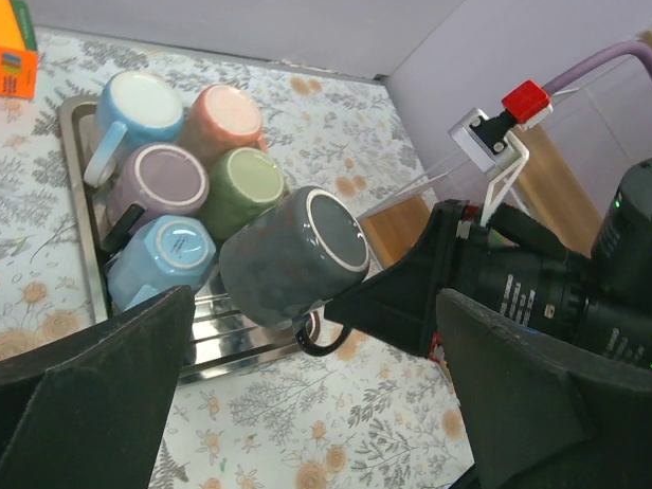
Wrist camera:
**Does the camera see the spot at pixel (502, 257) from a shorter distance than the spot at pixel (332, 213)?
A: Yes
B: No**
A

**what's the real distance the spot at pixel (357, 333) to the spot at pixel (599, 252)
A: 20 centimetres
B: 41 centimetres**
B

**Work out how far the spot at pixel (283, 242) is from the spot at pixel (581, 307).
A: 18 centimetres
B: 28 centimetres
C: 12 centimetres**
A

